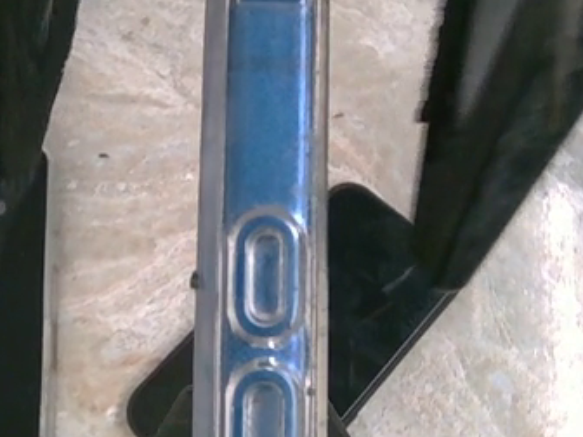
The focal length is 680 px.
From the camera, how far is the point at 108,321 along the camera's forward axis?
1.010 feet

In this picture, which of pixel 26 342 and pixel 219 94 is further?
pixel 26 342

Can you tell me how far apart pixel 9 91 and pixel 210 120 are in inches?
0.74

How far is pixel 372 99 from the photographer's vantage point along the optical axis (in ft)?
1.145

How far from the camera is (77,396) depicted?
0.296 meters

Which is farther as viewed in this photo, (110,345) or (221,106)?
(110,345)

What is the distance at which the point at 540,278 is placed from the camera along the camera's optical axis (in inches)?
12.44

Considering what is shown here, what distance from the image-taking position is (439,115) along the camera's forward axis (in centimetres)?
7.9

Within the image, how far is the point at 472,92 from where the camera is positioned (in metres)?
0.071

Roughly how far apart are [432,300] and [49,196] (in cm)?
18.9

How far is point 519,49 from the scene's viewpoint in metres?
0.062

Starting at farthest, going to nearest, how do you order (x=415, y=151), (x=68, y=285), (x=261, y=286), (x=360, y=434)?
(x=415, y=151) → (x=68, y=285) → (x=360, y=434) → (x=261, y=286)

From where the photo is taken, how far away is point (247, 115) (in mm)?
66

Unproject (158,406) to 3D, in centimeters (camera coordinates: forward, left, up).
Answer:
(28.7, 5.6, -7.9)

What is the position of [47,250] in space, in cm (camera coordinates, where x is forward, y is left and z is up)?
(30.9, 11.3, -1.5)

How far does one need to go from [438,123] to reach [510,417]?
0.246m

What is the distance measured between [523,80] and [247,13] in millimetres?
25

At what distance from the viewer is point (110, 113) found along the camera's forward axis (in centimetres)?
34.6

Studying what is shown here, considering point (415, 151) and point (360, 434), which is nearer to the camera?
point (360, 434)

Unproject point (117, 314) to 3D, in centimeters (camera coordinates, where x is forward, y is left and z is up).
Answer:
(30.9, 8.0, -4.4)

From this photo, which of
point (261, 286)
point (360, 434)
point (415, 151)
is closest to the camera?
point (261, 286)

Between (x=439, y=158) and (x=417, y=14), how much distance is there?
31.3cm

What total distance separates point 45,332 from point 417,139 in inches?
7.79
